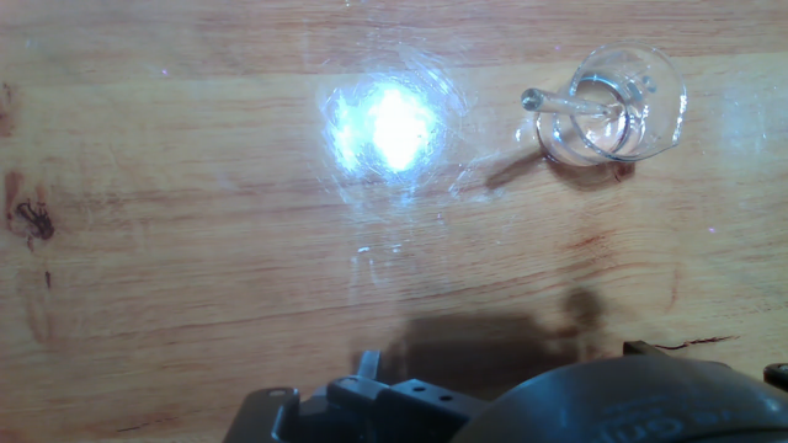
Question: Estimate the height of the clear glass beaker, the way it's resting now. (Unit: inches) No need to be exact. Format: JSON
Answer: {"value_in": 3}

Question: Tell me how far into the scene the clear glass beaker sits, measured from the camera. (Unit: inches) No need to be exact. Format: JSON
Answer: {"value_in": 15}

